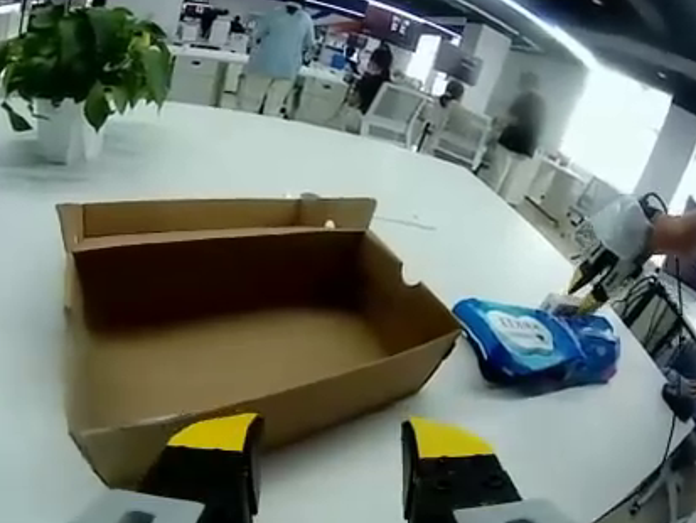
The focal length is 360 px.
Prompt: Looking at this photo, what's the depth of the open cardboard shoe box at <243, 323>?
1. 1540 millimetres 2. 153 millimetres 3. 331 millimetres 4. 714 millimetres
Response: 3.

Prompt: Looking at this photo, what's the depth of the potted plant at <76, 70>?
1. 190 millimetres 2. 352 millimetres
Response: 2.

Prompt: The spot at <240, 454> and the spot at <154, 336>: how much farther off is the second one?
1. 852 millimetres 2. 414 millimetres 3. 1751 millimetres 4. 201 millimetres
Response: 4.

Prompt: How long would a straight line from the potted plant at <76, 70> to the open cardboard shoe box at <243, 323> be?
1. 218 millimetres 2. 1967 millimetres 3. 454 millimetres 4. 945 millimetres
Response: 3.

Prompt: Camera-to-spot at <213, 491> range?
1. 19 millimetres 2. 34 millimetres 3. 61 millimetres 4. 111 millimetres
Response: 3.

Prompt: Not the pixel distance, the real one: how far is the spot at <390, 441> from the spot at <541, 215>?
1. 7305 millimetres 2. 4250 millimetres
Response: 2.

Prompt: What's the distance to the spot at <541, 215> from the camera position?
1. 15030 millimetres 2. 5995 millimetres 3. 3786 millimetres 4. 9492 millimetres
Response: 3.

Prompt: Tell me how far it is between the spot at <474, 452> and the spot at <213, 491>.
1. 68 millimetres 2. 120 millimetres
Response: 1.

